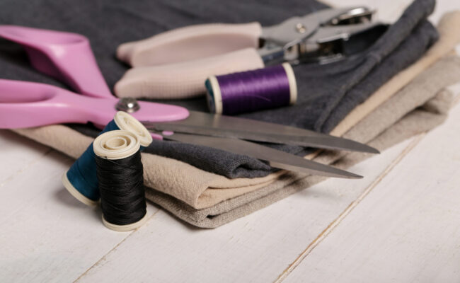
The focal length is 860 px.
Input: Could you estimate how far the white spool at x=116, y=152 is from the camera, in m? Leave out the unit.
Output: 0.391
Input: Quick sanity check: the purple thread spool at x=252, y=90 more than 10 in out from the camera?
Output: yes
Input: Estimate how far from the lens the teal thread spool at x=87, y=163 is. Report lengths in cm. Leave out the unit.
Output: 42.2
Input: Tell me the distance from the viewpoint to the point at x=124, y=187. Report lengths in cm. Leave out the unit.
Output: 40.4
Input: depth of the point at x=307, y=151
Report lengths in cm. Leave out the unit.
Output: 45.4
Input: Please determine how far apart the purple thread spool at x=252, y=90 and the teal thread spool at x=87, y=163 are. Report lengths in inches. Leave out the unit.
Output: 4.3
